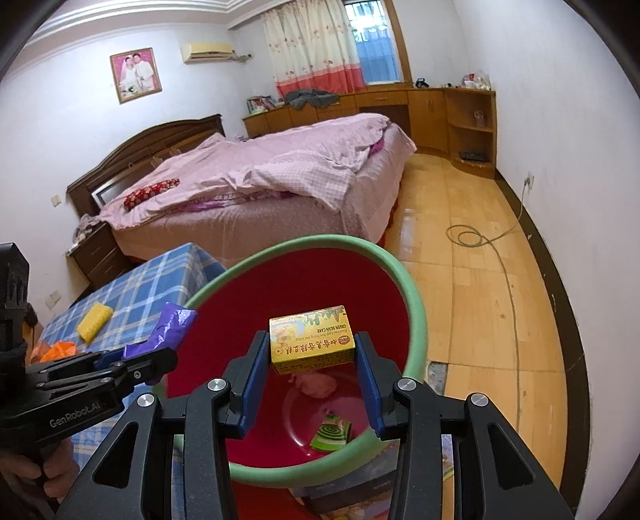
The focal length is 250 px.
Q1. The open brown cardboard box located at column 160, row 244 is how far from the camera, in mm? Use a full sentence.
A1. The camera can't see the open brown cardboard box from here.

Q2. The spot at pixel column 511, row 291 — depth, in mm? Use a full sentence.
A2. Looking through the camera, the spot at pixel column 511, row 291 is about 807mm away.

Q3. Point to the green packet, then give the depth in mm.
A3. column 332, row 434, 306mm

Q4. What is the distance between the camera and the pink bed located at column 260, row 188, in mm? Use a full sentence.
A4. Relative to the camera, the pink bed located at column 260, row 188 sits at a depth of 769mm.

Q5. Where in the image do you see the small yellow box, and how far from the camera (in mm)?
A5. column 312, row 340, 115mm

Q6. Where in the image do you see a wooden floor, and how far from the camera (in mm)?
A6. column 472, row 304, 824mm

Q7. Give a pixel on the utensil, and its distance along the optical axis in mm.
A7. I can't answer that: there isn't a utensil in the photo.

